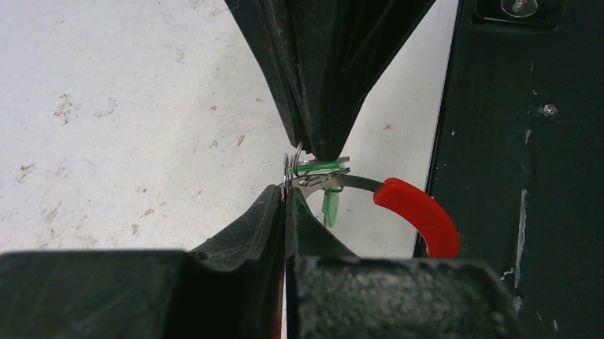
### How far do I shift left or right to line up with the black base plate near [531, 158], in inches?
7.2 inches to the right, roughly.

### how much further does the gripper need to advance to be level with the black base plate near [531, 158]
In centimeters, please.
8.0 centimeters along the approach axis.

